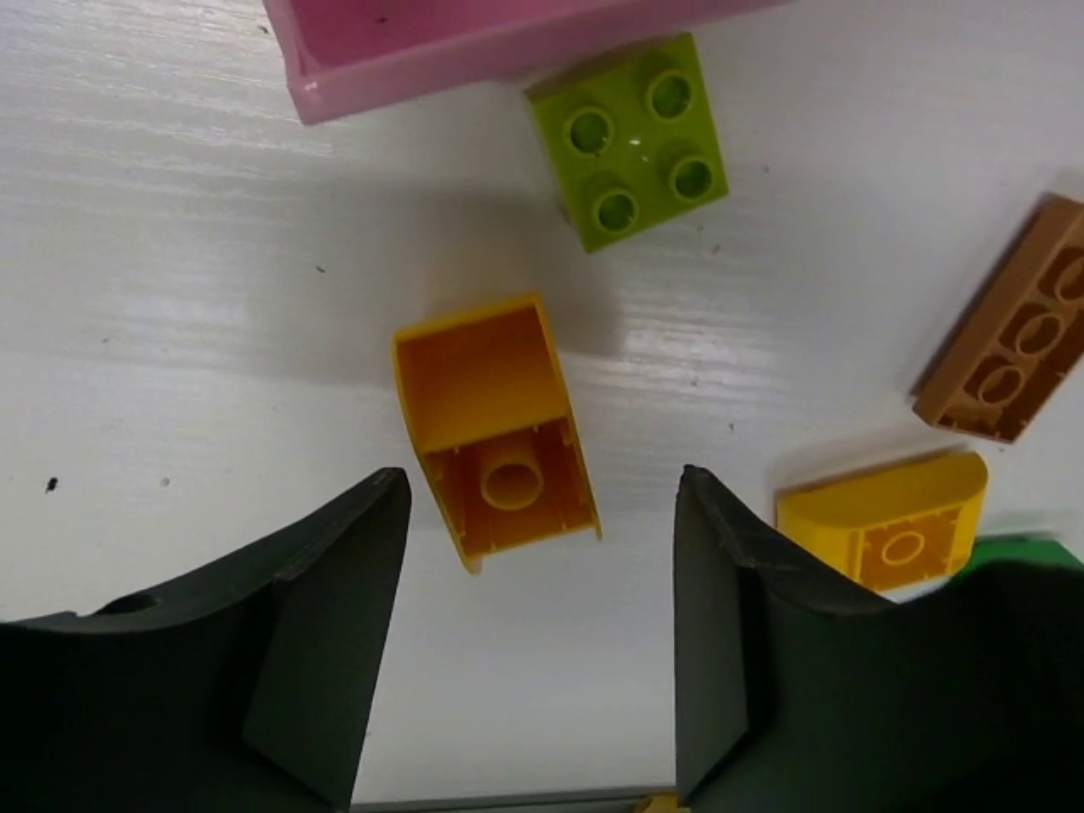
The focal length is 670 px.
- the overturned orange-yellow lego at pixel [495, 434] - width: 31 mm
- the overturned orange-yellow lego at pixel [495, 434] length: 51 mm
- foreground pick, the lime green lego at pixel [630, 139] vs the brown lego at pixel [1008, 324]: the lime green lego
